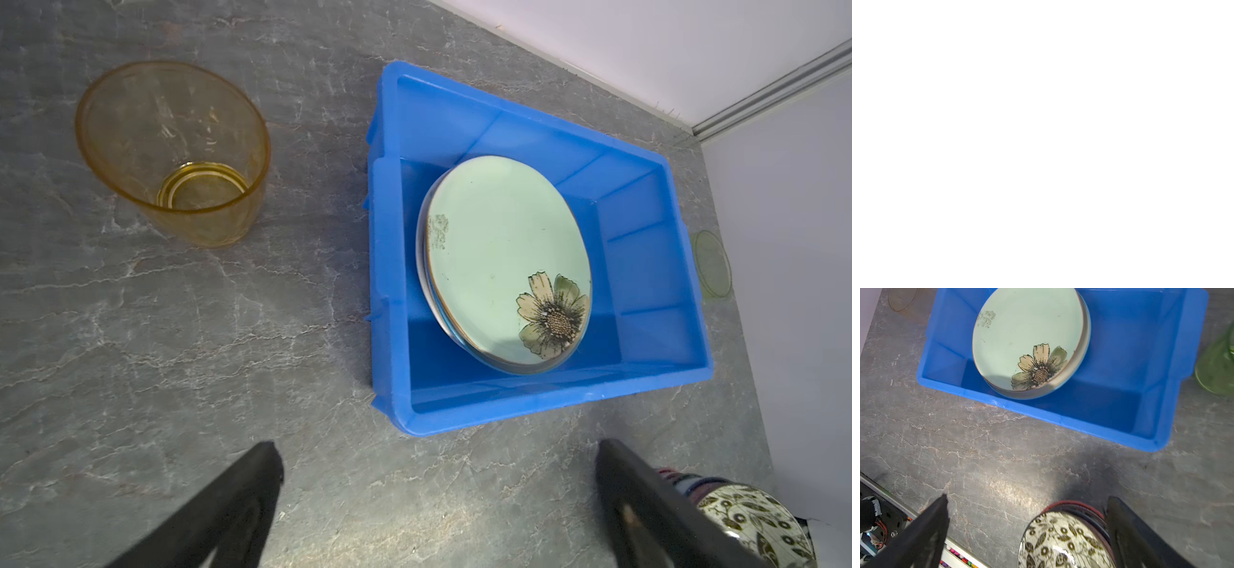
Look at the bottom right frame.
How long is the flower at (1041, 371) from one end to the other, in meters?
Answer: roughly 0.098 m
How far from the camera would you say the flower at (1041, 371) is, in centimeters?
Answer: roughly 29.6 cm
